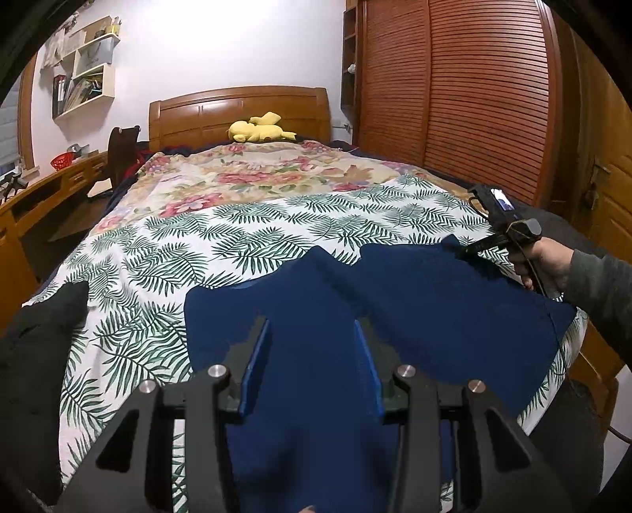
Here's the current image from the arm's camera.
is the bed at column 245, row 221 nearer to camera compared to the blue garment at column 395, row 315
no

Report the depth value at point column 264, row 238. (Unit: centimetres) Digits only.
50

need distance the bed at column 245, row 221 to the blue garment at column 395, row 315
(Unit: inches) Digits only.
17

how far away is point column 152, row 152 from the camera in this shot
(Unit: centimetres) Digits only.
131

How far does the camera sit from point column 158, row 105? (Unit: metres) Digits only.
1.30

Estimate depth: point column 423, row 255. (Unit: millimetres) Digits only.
413

